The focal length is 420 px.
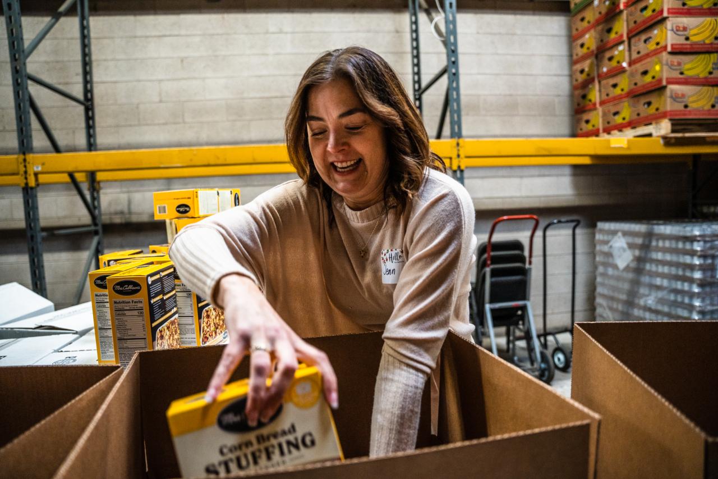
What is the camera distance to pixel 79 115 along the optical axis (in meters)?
3.65

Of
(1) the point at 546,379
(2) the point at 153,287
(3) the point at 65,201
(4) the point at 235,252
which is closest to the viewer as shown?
(4) the point at 235,252

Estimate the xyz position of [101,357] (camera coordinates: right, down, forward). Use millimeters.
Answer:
(-744, 342, 1221)

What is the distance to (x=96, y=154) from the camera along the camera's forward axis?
9.33ft

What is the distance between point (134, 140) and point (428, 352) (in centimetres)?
374

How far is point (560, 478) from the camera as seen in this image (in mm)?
469

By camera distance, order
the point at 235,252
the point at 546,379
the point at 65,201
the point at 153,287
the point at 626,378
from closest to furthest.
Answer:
the point at 626,378, the point at 235,252, the point at 153,287, the point at 546,379, the point at 65,201

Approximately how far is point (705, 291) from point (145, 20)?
487cm

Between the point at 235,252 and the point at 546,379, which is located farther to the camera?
the point at 546,379

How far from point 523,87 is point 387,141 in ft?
11.8

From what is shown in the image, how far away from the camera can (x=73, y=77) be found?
11.9 feet

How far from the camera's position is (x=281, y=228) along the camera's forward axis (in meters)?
1.03

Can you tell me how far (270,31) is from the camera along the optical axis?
12.2 feet

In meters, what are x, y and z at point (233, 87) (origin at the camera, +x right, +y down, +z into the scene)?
(-1.11, -1.34, 3.74)

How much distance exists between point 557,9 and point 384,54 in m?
1.74

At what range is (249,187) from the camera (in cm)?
380

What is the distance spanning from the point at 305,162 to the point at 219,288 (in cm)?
51

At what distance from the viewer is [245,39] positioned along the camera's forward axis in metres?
3.71

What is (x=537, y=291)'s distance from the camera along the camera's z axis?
4.11 m

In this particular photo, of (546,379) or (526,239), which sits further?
(526,239)

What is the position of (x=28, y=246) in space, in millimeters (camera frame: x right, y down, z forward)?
(-2255, 46, 2889)

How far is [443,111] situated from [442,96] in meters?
0.67

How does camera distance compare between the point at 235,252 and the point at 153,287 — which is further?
the point at 153,287
